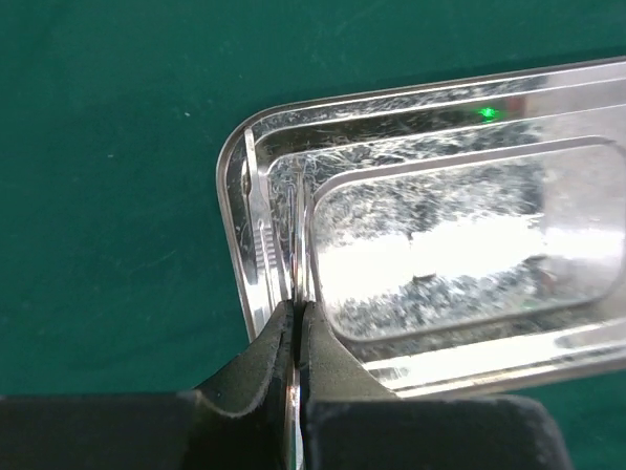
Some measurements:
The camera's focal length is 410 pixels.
(1) Tell me the distance from the viewpoint to point (241, 268). Answer in cm.
Solution: ~20.5 centimetres.
(2) dist point (120, 218) to point (403, 430)? Answer in cm.
Solution: ~19.5 centimetres.
(3) Give me the depth of point (403, 430). Answer in cm.
Solution: ~3.2 centimetres.
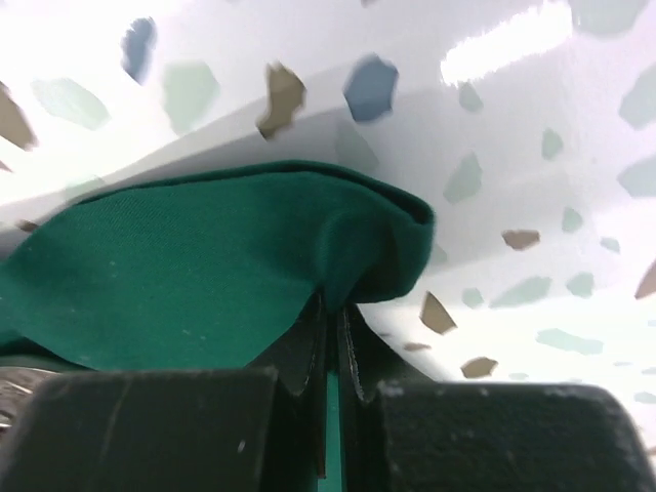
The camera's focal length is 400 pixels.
(4) Tell me the distance from the viewpoint to point (181, 257). Answer in cm.
Solution: ~13.3 centimetres.
(5) dist point (8, 172) to point (176, 293)? Answer in cm.
Solution: ~6.2 centimetres.
(6) Give me the depth of point (176, 293). Answer in cm.
Solution: ~14.6 centimetres.
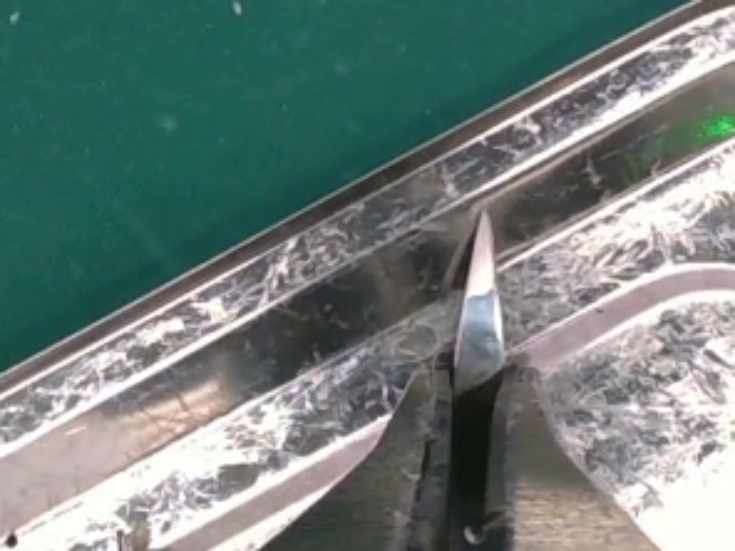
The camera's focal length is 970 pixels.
(7) Tell me the distance from the viewpoint to point (460, 423). Answer in cm.
Solution: ~12.2 centimetres.
(8) dist point (391, 237) to point (460, 423)? Answer in cm.
Solution: ~4.0 centimetres.
(9) Give me the depth of point (391, 237). Answer in cm.
Solution: ~15.3 centimetres.
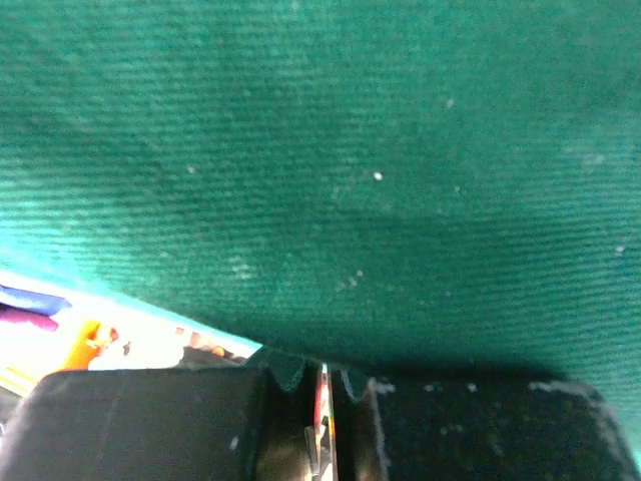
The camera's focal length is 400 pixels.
(10) Tell me the distance from the viewpoint to point (470, 294). Answer in cm.
Solution: ~6.4 centimetres.
(11) dist point (399, 211) to point (202, 302)? Answer in cm.
Solution: ~3.6 centimetres.
(12) Give me the depth of point (399, 211). Answer in cm.
Solution: ~6.4 centimetres.
